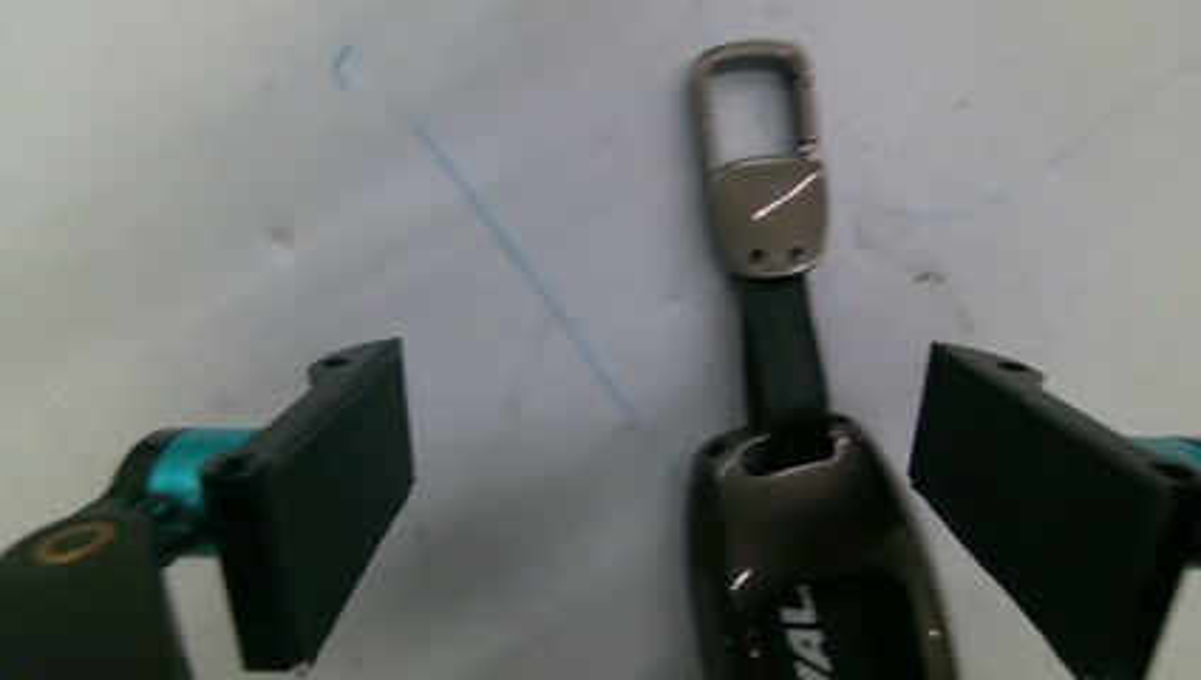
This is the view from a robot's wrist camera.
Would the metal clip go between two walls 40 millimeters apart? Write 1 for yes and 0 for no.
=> 1
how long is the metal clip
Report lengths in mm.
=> 43
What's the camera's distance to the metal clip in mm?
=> 104
